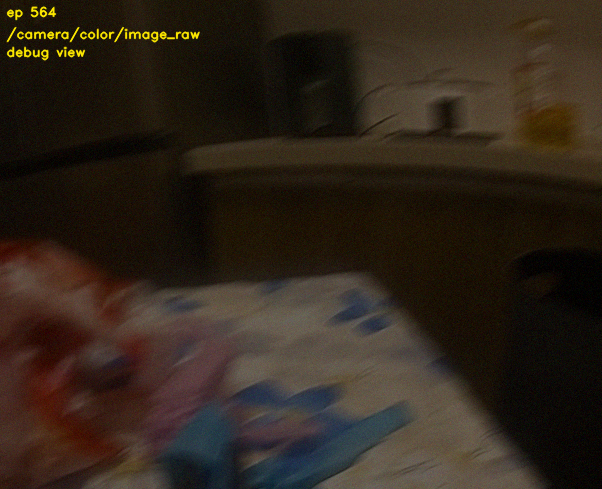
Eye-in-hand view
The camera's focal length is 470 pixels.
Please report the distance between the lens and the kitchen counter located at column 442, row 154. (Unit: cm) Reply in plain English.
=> Estimated at 84.8 cm.
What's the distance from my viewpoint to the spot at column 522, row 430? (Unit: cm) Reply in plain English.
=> 31.5 cm or so.
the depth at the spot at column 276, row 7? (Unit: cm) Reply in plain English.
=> 142.3 cm or so.
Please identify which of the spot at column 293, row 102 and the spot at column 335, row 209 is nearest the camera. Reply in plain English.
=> Pretty sure it's the spot at column 335, row 209.
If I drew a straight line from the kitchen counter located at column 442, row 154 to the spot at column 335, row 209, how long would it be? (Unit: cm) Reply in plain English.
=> Roughly 24.8 cm in a straight line.
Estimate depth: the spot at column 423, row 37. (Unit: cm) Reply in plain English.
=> Looks like 130.4 cm.
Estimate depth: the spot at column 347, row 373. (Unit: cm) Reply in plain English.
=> About 35.8 cm.
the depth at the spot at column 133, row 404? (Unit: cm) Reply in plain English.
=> Close to 26.8 cm.
